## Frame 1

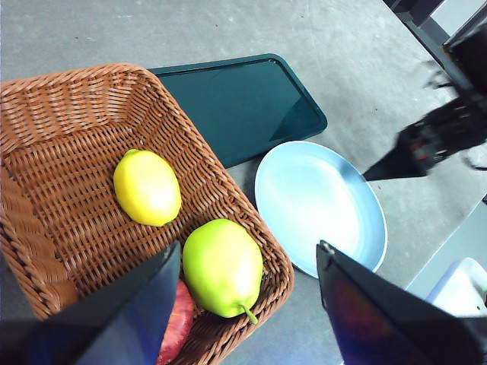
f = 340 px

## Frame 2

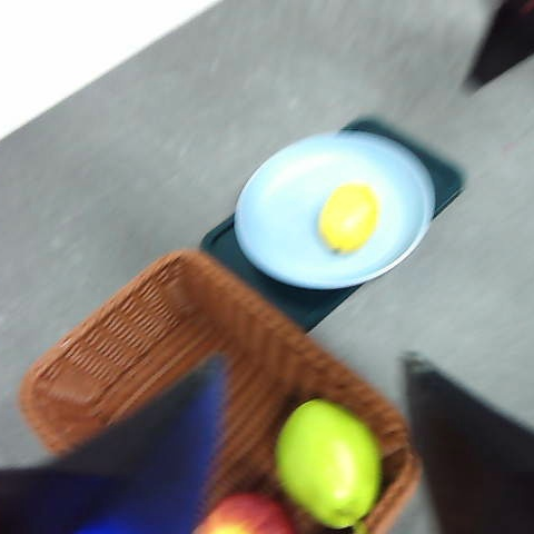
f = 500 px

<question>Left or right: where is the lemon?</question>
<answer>right</answer>
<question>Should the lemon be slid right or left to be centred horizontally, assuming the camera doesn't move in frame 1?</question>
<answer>right</answer>
